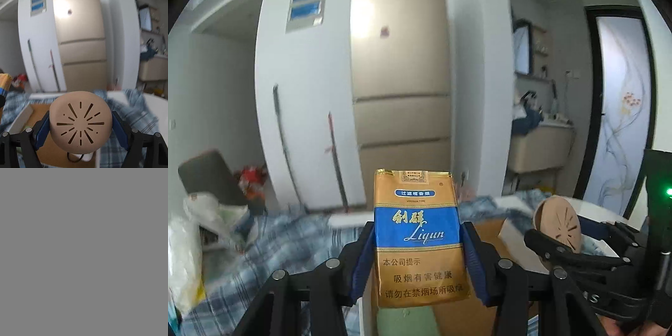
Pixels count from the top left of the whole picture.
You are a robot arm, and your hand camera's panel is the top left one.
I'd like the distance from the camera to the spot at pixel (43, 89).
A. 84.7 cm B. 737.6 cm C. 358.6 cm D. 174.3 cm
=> D. 174.3 cm
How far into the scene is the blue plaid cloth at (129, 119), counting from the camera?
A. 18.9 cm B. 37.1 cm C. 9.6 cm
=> A. 18.9 cm
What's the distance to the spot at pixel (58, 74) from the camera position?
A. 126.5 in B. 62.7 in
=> B. 62.7 in
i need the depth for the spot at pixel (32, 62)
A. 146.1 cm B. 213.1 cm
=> A. 146.1 cm
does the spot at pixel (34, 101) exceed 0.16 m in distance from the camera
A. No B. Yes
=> B. Yes
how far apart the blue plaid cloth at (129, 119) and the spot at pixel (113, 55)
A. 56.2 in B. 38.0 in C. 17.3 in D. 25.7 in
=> A. 56.2 in
